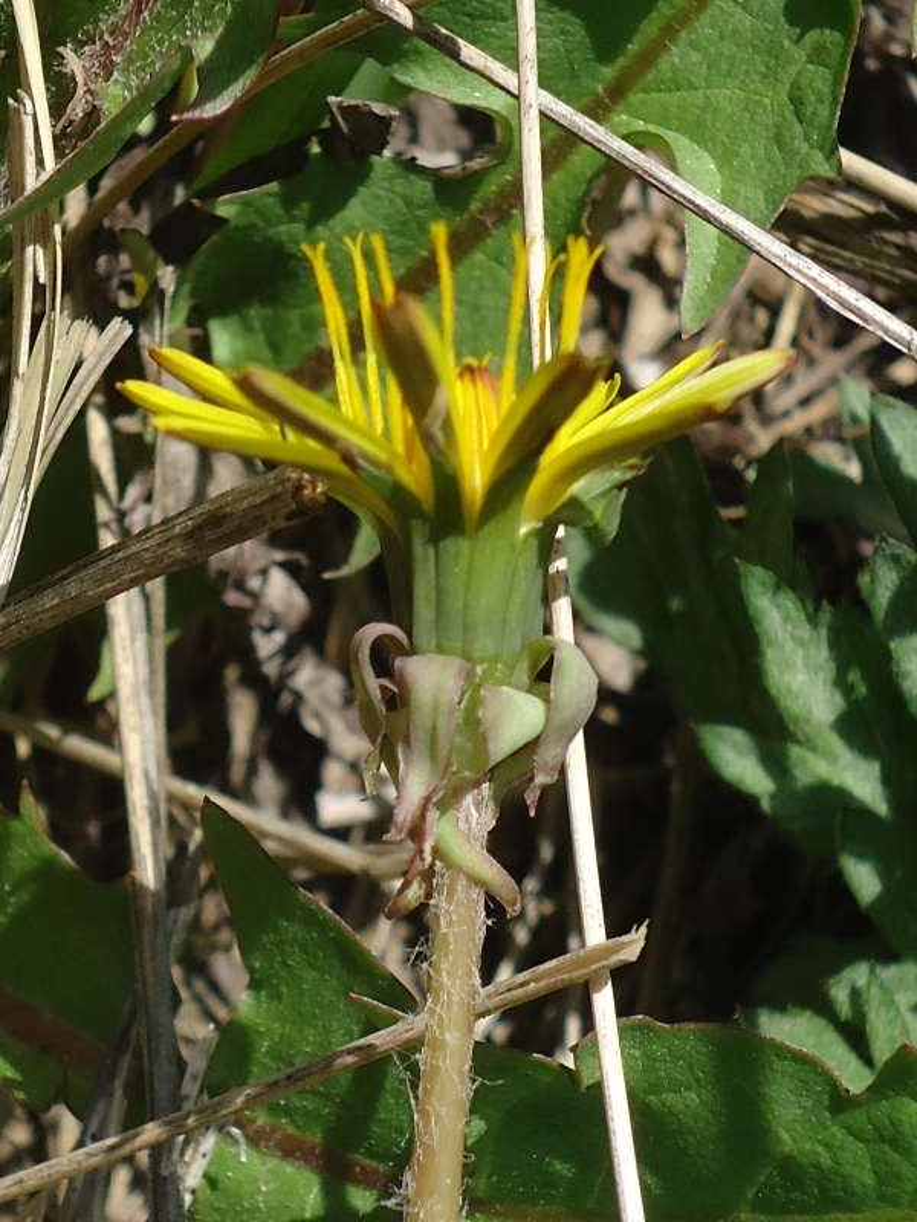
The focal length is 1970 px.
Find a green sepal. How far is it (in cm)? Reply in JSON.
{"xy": [425, 733], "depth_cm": 10.5}
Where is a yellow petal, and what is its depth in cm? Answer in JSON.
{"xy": [326, 425], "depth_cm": 10.2}
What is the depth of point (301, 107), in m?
0.149
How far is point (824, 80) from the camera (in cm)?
13.4
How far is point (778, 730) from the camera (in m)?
0.147
